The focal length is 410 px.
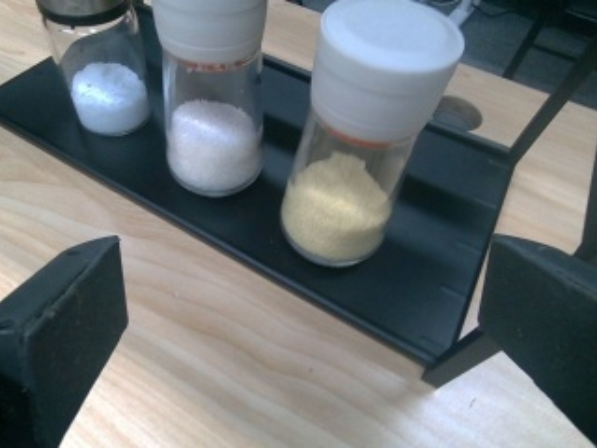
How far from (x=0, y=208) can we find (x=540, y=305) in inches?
12.25

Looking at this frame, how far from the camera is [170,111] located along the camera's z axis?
0.768 feet

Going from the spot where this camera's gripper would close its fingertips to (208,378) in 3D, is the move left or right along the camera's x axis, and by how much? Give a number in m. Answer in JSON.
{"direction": "left", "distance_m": 0.048}

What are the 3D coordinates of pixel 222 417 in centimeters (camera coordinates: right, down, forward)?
(-3.9, 10.0, 20.6)

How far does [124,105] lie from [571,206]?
1.145ft

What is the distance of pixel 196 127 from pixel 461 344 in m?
0.18

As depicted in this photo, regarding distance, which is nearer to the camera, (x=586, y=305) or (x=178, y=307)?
(x=586, y=305)

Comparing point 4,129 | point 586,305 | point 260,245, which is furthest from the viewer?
point 4,129

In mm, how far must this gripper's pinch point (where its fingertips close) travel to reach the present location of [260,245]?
150

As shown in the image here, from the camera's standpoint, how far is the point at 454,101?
1.307 feet

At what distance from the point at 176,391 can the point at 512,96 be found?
0.40 m

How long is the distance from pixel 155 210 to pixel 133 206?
2.3 centimetres

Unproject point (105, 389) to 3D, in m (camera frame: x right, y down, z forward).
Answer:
(-0.102, 0.087, 0.205)

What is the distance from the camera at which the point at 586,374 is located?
72 millimetres

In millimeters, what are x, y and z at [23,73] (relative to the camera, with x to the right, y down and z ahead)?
(-239, -131, 330)

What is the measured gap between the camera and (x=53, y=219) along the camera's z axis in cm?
26.3

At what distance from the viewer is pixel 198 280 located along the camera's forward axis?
25.1 cm

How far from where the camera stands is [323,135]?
0.19 metres

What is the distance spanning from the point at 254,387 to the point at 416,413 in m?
0.09

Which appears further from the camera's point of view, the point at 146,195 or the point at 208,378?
the point at 146,195

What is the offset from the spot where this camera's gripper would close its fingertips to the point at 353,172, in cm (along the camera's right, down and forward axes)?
(2.8, -3.2, 8.8)

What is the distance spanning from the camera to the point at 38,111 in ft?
1.00

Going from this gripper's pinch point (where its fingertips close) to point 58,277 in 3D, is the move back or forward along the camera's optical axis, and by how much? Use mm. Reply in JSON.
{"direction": "back", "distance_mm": 44}

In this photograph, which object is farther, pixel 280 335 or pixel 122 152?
pixel 122 152

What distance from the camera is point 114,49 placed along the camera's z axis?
0.25 m

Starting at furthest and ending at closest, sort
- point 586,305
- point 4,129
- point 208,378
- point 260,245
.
point 4,129 → point 260,245 → point 208,378 → point 586,305

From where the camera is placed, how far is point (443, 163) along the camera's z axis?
0.33 meters
